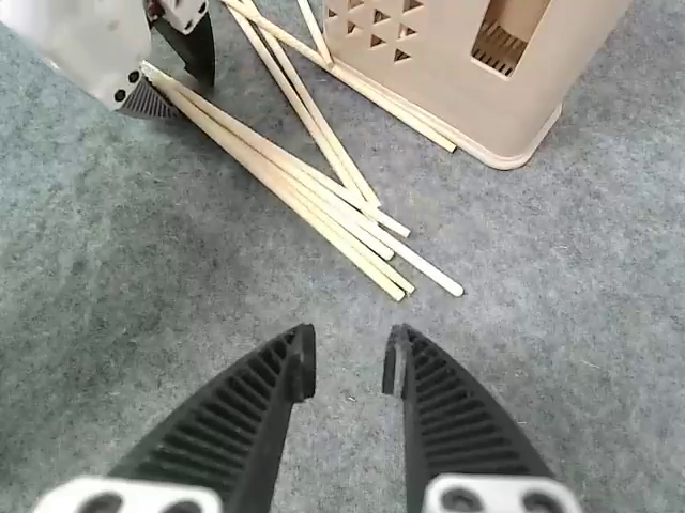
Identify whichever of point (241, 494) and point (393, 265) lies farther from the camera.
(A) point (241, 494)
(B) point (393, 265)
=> (B)
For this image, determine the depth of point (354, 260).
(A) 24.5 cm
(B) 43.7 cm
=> (A)
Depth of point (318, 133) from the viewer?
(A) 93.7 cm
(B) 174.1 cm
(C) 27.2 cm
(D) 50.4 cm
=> (C)
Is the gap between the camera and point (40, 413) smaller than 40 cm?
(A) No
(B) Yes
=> (B)
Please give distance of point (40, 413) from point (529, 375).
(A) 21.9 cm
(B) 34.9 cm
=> (A)
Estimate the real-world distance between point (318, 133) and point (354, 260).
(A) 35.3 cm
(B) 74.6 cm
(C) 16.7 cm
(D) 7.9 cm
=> (D)
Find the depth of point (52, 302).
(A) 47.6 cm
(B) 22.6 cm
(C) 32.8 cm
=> (B)
